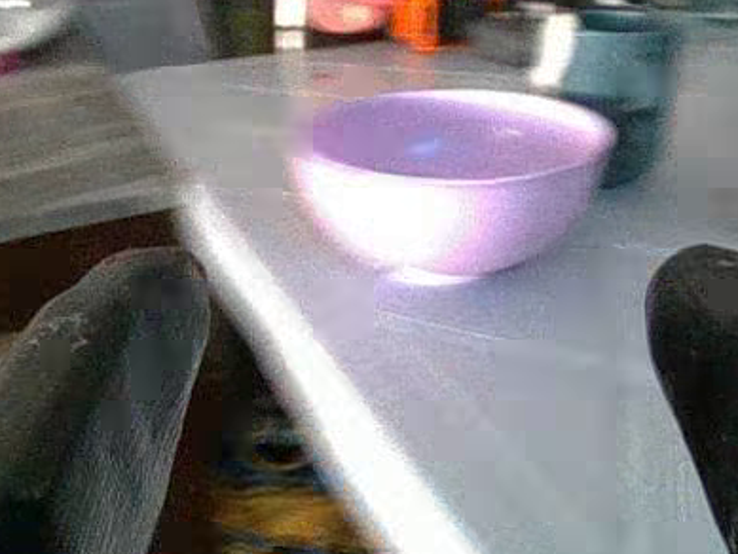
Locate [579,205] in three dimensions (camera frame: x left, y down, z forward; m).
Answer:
(-0.086, -0.029, 0.312)

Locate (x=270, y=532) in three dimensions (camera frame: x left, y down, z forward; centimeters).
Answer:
(10.8, 28.0, 85.4)

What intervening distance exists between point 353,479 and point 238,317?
149 mm

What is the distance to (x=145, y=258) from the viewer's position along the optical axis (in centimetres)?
9.2

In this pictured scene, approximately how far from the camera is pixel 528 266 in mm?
355

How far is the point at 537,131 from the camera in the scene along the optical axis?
1.261ft

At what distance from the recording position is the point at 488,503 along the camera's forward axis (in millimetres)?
230

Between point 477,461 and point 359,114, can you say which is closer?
point 477,461

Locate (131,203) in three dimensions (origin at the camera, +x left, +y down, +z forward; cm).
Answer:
(14.0, -4.3, 45.5)

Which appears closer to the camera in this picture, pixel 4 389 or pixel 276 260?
pixel 4 389

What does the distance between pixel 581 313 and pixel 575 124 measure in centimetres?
10.2

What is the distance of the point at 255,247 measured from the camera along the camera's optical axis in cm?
38.6

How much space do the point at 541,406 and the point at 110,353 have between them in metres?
0.22

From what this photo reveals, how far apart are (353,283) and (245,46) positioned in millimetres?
619

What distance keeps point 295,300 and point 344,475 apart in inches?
3.25

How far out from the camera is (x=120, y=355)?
0.07 metres

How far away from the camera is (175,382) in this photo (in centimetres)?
9.1

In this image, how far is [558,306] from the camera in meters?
0.33

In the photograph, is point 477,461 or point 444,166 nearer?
point 477,461

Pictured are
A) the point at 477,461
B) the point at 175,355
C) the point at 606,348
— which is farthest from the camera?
the point at 606,348

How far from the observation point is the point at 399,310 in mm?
327

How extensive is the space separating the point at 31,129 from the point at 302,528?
508 millimetres

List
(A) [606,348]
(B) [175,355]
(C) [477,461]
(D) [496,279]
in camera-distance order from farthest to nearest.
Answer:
(D) [496,279], (A) [606,348], (C) [477,461], (B) [175,355]
